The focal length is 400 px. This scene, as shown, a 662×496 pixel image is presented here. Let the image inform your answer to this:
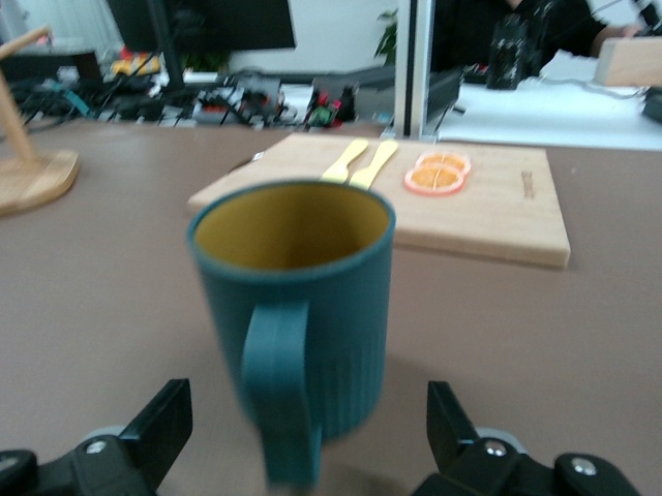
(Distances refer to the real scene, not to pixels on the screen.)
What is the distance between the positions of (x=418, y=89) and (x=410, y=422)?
0.460m

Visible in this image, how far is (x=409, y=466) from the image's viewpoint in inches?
6.69

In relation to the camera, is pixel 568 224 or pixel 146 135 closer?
pixel 568 224

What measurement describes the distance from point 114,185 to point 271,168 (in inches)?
7.70

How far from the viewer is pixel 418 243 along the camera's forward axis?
320mm

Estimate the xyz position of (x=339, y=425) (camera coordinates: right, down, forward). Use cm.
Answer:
(0.2, 7.6, 17.6)

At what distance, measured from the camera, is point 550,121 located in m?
0.684

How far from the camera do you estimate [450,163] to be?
421 millimetres

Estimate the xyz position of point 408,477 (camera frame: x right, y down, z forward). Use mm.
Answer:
(31, 94, 166)

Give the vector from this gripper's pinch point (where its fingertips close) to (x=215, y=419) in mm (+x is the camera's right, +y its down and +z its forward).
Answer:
(-47, 18, 29)

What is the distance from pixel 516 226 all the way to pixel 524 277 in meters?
0.049

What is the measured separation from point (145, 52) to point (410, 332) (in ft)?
3.474

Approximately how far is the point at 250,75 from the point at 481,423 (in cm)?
80.2

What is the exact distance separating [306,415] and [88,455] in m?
0.061

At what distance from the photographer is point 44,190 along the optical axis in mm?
439

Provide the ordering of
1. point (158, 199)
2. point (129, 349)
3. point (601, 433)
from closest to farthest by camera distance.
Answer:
point (601, 433) → point (129, 349) → point (158, 199)

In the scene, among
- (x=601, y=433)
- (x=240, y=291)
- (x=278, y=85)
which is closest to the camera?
(x=240, y=291)

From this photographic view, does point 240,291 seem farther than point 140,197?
No

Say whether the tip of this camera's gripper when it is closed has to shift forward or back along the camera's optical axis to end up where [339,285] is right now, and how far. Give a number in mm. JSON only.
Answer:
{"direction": "back", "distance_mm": 31}

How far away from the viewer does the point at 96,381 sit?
216 millimetres

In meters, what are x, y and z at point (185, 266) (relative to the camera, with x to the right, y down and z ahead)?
(-0.116, 0.011, 0.313)

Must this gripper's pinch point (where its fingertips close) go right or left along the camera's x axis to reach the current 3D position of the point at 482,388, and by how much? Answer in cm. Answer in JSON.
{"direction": "right", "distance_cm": 8.6}

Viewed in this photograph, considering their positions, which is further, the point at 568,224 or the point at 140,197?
the point at 140,197

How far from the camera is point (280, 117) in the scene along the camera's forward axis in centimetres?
76.6

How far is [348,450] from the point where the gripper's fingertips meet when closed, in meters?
0.033

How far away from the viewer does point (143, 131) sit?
2.314 ft

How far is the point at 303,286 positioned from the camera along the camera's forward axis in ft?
0.422
